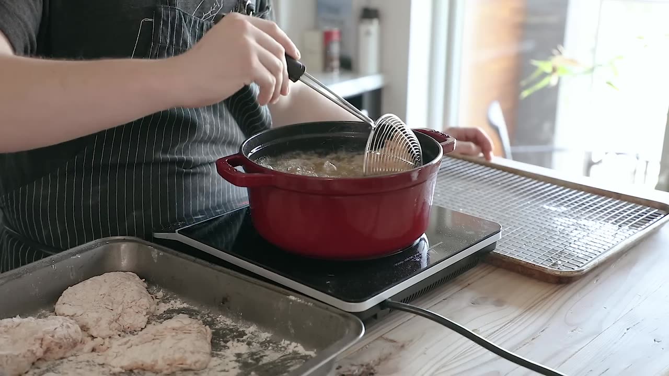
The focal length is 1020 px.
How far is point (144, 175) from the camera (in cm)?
144.6
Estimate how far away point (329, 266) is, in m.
1.256
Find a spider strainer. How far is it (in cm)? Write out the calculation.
Location: (382, 133)
Opposite edges: (286, 59), (418, 166)
Size in the image = √((418 - 286)² + (166 - 59)²) = 170 px
Physical size ≈ 21.9 cm
Distance from the camera = focal length · physical size / size in the image = 1020 · 21.9 / 170 = 131.4 cm
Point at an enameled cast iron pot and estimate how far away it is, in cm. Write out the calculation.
Location: (338, 198)
Opposite edges: (218, 172), (430, 204)
Size in the image = √((430 - 218)² + (204 - 172)²) = 214 px
Physical size ≈ 26.2 cm
Distance from the camera = focal length · physical size / size in the image = 1020 · 26.2 / 214 = 124.9 cm
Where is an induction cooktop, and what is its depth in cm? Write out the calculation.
Location: (349, 278)
Opposite edges: (157, 237), (494, 248)
Size in the image = √((494 - 157)² + (248 - 237)²) = 337 px
Physical size ≈ 42.3 cm
Distance from the camera = focal length · physical size / size in the image = 1020 · 42.3 / 337 = 128.0 cm
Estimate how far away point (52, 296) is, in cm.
123.2
